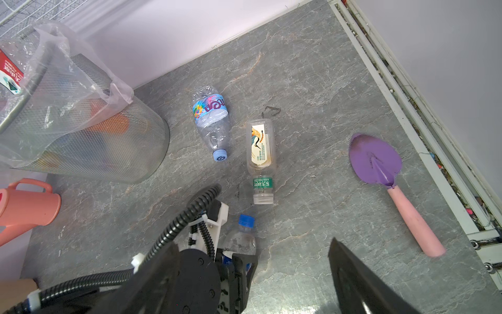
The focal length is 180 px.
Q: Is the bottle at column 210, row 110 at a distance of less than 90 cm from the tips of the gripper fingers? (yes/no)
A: Yes.
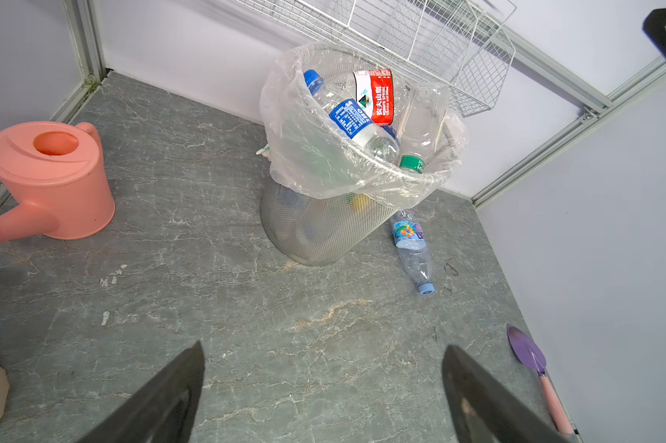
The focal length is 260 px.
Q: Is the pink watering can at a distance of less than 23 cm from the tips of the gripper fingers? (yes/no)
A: No.
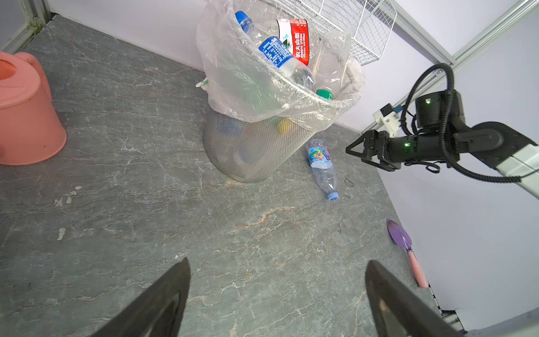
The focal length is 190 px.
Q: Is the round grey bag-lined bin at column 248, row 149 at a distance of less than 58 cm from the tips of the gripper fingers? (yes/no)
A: Yes.
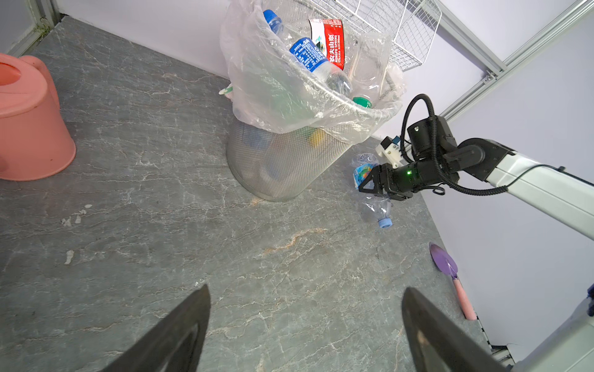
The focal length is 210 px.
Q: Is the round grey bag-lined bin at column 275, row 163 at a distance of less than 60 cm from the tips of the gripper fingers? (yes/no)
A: Yes.
